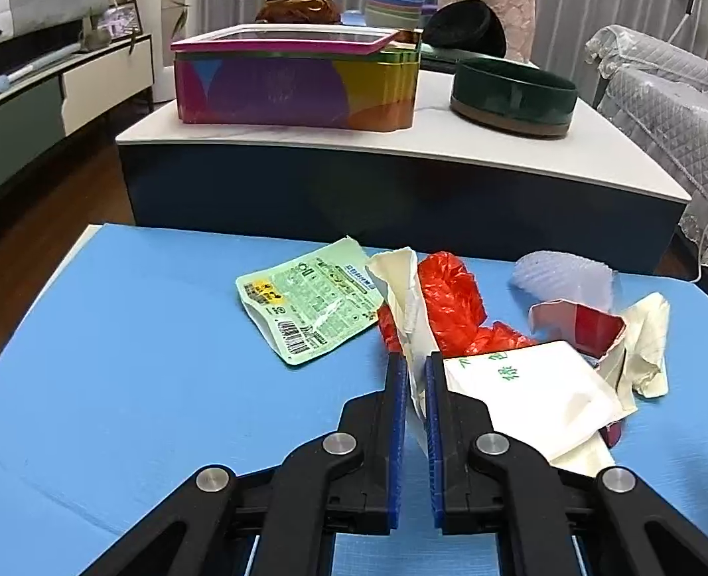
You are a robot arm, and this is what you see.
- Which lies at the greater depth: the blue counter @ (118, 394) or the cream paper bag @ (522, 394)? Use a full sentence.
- Of the blue counter @ (118, 394) and the cream paper bag @ (522, 394), the more remote from the camera is the blue counter.
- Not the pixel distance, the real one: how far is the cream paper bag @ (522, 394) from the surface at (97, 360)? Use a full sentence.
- The distance separating the cream paper bag @ (522, 394) and the surface at (97, 360) is roughly 294 mm.
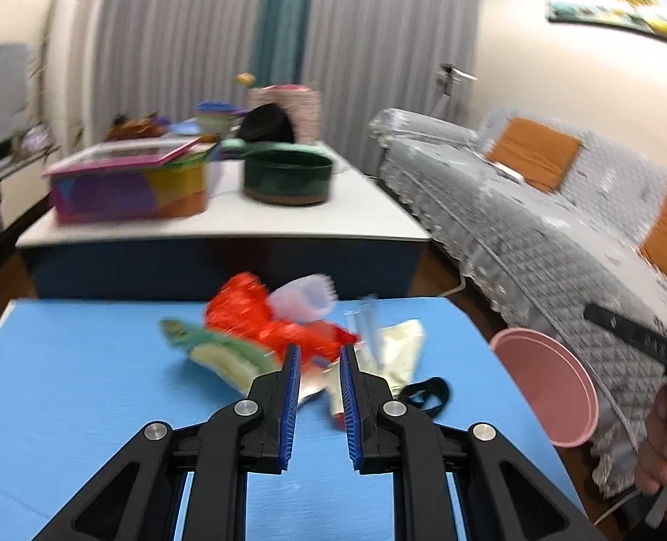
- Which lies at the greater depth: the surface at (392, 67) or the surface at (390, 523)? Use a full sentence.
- Of the surface at (392, 67) and the surface at (390, 523), the more remote from the camera is the surface at (392, 67).
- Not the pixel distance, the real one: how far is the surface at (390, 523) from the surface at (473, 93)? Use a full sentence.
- The distance separating the surface at (390, 523) and the surface at (473, 93) is roughly 2653 mm.
